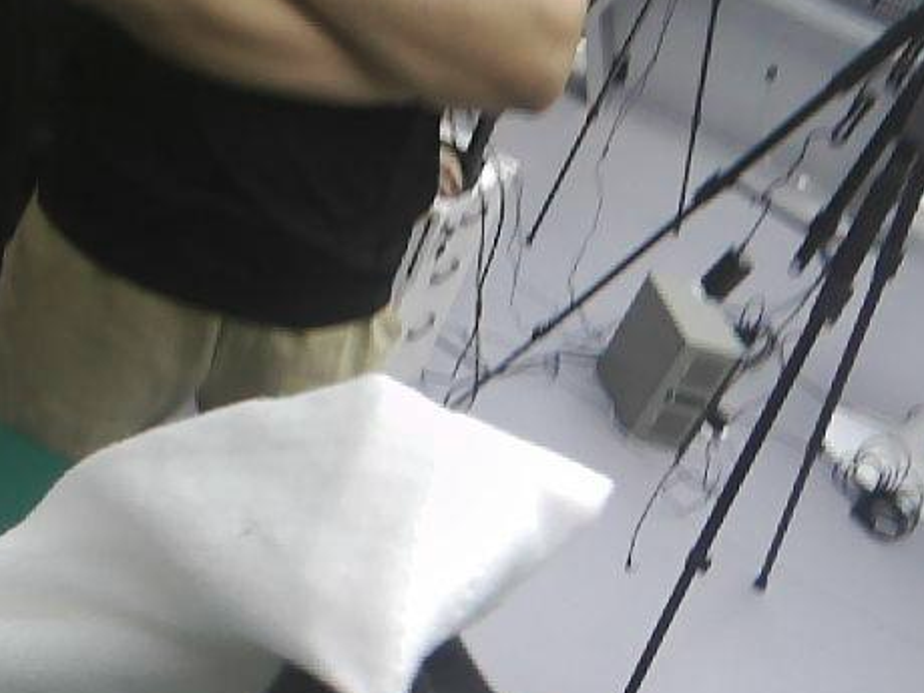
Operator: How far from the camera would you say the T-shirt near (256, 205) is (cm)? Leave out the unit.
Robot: 86
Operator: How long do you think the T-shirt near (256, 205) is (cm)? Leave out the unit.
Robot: 33
